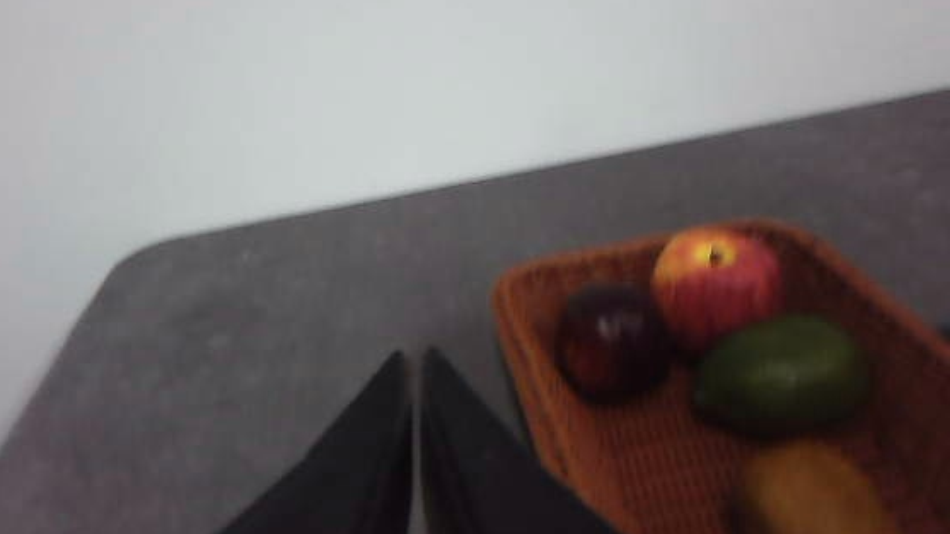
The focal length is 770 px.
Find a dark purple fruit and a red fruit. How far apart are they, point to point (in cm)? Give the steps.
Dark purple fruit: pixel (611, 335), depth ≈ 40.5 cm
Red fruit: pixel (717, 284), depth ≈ 41.0 cm
Difference across the image ≈ 6.2 cm
Depth difference = 41.0 - 40.5 = 0.5 cm
Straight-line distance = √(difference across the image² + depth difference²) = √(6.2² + 0.5²) = 6.2 cm
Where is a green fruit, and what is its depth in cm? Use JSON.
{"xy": [788, 374], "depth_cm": 36.5}
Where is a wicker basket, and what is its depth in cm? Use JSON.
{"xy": [640, 459], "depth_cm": 38.8}
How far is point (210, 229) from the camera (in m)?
0.77
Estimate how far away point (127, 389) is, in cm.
54.4
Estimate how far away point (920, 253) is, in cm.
53.1
